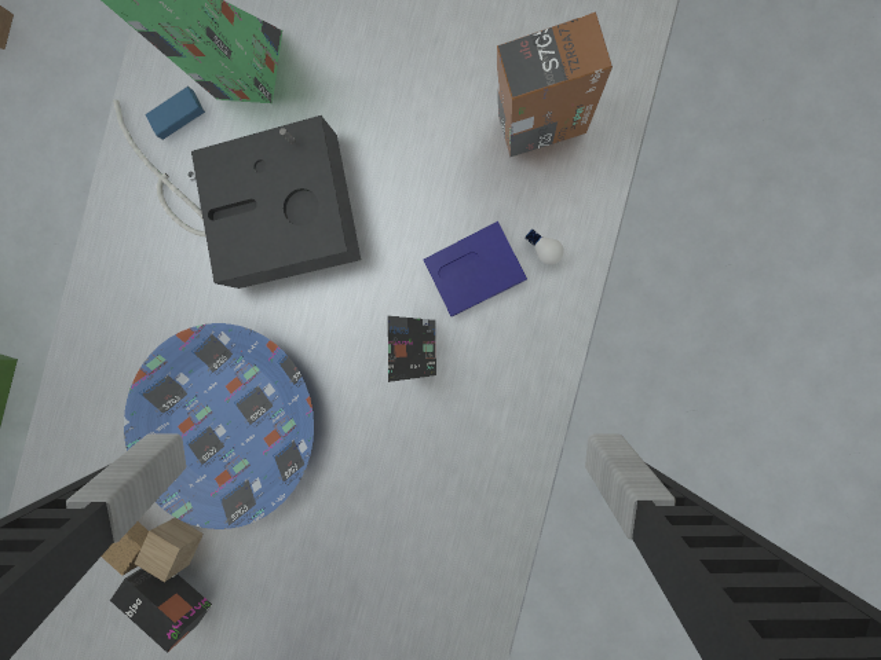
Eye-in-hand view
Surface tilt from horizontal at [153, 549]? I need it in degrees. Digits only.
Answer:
0
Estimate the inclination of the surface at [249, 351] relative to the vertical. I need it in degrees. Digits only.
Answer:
62
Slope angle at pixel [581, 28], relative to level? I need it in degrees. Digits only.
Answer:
0
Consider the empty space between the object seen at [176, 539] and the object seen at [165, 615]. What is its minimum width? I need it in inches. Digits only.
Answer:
0.4
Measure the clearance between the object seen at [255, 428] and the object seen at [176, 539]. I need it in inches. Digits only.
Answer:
0.6
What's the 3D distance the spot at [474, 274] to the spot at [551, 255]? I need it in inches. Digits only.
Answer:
2.8
